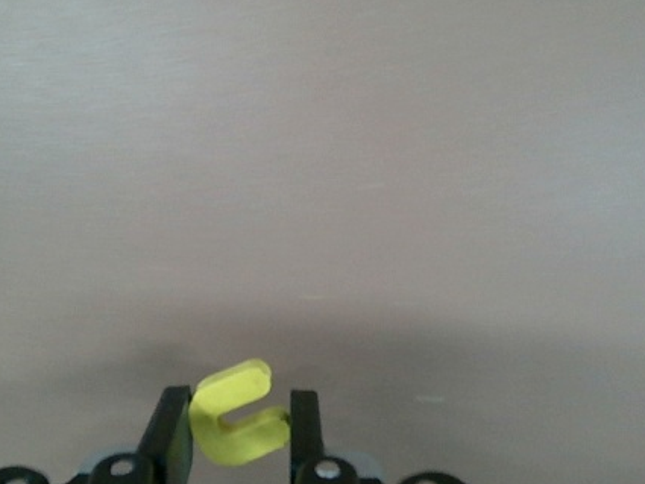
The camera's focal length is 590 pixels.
So how far away from us is the point at <345, 94> in this picture?
[A] 19.3 centimetres
[B] 41.8 centimetres
-> A
Where along the depth axis is the point at <513, 199>, counting from the camera?
[A] 9.3 centimetres
[B] 20.3 centimetres
-> B
What's the camera depth reading for the point at <616, 390>?
[A] 21.2 centimetres
[B] 14.2 centimetres
-> A
Give me the range from the camera to the point at <223, 210>.
[A] 19.1 centimetres
[B] 10.1 centimetres
[C] 5.4 centimetres
[D] 2.8 centimetres
-> A
Could you estimate how far the point at <47, 18> is from the camera?
[A] 17.9 centimetres
[B] 12.2 centimetres
-> A
In this photo, does the point at <578, 431> lie less than 10 centimetres from the point the shot was taken from?
[A] Yes
[B] No
-> B
Find the depth of the point at <407, 251>.
[A] 19.9 centimetres
[B] 28.3 centimetres
-> A
Tell me how far it is between the point at <513, 199> and the point at <345, 94>.
[A] 6.7 centimetres
[B] 4.5 centimetres
-> A
